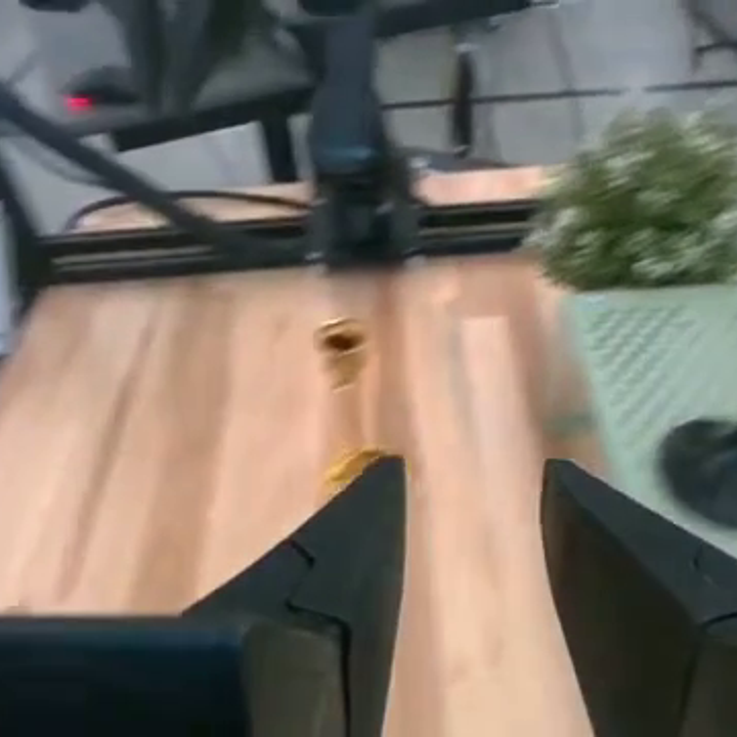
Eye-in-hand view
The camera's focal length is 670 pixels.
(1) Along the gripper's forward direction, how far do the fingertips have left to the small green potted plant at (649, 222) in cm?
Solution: Approx. 38.2 cm
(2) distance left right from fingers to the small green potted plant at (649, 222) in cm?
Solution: 15.7 cm to the right
